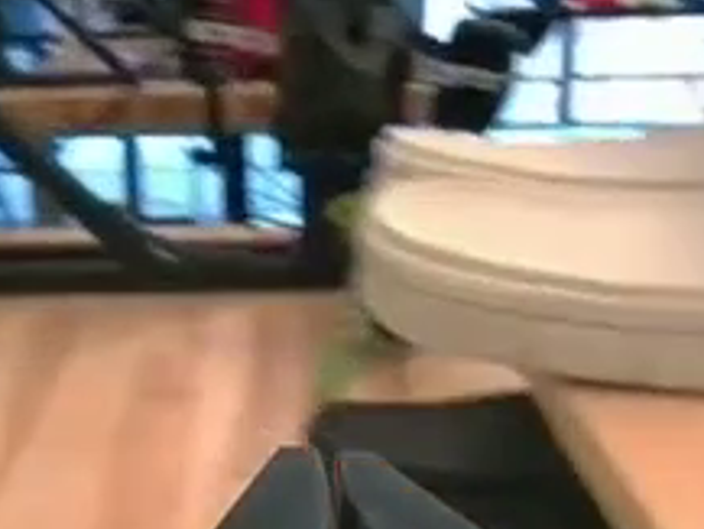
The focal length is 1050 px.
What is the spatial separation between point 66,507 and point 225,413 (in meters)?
0.121

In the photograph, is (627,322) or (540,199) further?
(540,199)

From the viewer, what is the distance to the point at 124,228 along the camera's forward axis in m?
0.759

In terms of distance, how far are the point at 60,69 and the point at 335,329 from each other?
54.84 inches

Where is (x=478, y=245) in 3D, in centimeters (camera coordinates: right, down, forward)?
(2.9, -0.4, 25.0)

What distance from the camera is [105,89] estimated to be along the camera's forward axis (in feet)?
5.798

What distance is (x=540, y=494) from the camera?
0.438m

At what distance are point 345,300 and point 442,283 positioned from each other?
1.686 ft

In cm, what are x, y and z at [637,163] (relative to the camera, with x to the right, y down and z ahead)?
(8.7, -3.1, 33.8)

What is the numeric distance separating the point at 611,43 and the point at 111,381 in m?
3.967

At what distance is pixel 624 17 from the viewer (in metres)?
4.270

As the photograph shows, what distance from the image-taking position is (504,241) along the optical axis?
0.835 feet

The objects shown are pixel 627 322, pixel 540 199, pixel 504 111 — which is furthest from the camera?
pixel 504 111

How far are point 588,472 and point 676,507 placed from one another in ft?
0.100

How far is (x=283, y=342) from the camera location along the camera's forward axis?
675 millimetres

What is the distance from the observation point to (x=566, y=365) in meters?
0.237

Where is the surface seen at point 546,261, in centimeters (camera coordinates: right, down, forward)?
(4.3, 0.0, 24.4)

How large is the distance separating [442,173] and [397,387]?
302 millimetres

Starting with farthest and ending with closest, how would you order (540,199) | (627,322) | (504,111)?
(504,111) > (540,199) > (627,322)

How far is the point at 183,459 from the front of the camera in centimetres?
51.7

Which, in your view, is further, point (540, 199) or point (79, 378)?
point (79, 378)

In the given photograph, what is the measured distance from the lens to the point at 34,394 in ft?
1.933

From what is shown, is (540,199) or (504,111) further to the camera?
(504,111)
